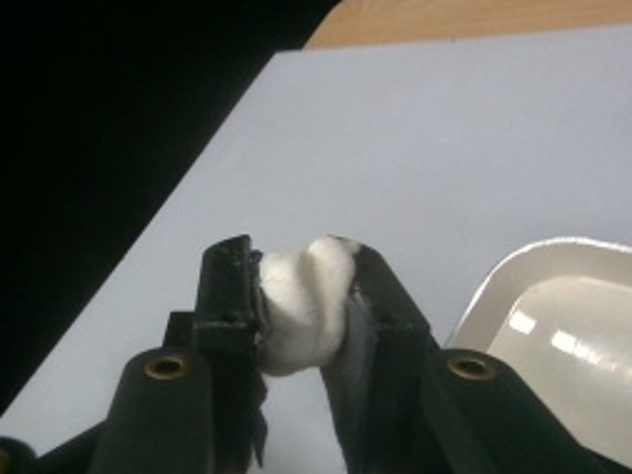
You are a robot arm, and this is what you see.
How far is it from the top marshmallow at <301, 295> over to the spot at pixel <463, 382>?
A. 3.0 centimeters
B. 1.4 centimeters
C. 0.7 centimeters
A
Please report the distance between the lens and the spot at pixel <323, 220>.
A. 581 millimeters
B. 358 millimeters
B
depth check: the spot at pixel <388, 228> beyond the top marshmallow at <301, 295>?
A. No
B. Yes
B
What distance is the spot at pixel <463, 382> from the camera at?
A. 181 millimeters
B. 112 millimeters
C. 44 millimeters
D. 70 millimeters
D
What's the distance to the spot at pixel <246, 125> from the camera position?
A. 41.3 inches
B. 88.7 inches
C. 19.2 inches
C
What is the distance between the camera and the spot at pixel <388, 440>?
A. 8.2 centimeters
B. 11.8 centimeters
A
